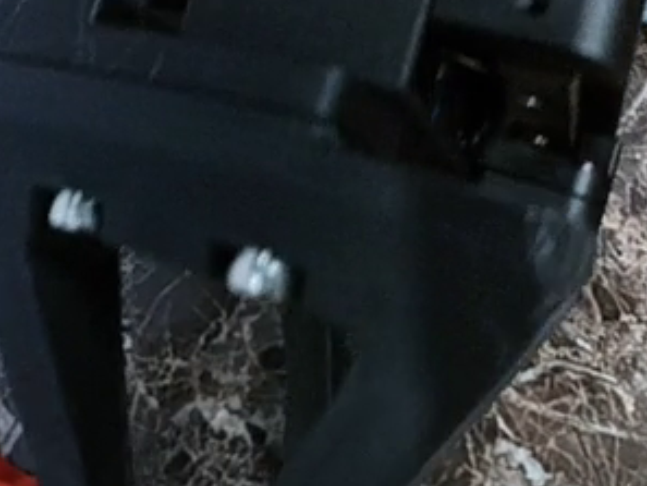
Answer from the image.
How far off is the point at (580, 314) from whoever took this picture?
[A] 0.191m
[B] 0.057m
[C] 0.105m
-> A
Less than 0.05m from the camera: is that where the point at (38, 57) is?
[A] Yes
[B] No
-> B
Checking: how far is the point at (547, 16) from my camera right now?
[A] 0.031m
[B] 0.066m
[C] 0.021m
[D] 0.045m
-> B
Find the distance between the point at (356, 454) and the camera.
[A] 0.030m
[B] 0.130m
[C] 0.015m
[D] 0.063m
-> D
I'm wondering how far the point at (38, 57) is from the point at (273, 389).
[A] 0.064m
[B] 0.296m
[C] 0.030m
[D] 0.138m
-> D
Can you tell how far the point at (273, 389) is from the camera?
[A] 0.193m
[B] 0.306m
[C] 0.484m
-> A
